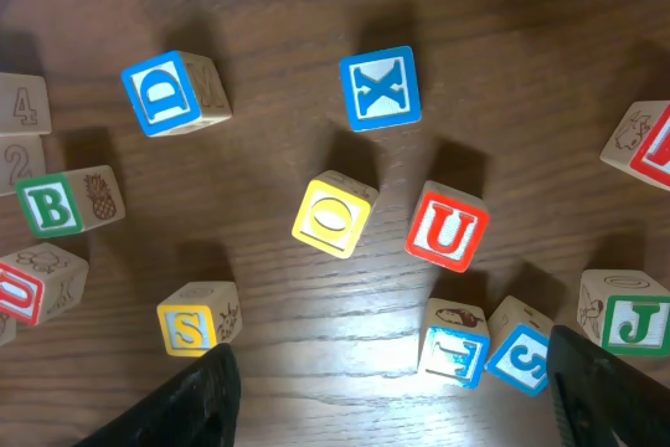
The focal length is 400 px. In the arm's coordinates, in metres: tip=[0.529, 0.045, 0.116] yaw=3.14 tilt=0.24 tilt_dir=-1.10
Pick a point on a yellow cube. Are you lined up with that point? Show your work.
Yellow cube: at (339, 199)
Spot straight below the gripper: (404, 256)
Gap right in the image ≈ -0.029 m
Gap up in the image ≈ 0.026 m
Image right, in the arm's axes = (cos(yaw), sin(yaw)) = (cos(3.14), sin(3.14)) = (-1.000, 0.002)
Image up, in the arm's axes = (-sin(yaw), cos(yaw)) = (-0.002, -1.000)
Move = gap right * image right + gap up * image up = -0.029 * (-1.000, 0.002) + 0.026 * (-0.002, -1.000) = (0.029, -0.026) m
Target = tip + move = (0.529, 0.045) + (0.029, -0.026) = (0.558, 0.019) m
Length of the move = sqrt(0.029^2 + (-0.026)^2) = 0.039 m
Lined up (within 0.02 m)? 0.039 >= 0.02, so no
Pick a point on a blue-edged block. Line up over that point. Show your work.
Blue-edged block: at (377, 73)
Spot straight below the gripper: (404, 256)
Gap right in the image ≈ -0.011 m
Gap up in the image ≈ 0.078 m
Image right, in the arm's axes = (cos(yaw), sin(yaw)) = (cos(3.14), sin(3.14)) = (-1.000, 0.002)
Image up, in the arm's axes = (-sin(yaw), cos(yaw)) = (-0.002, -1.000)
Move = gap right * image right + gap up * image up = -0.011 * (-1.000, 0.002) + 0.078 * (-0.002, -1.000) = (0.011, -0.078) m
Target = tip + move = (0.529, 0.045) + (0.011, -0.078) = (0.540, -0.033) m
Length of the move = sqrt(0.011^2 + (-0.078)^2) = 0.079 m
Lined up already (within 0.02 m)? 0.079 >= 0.02, so no
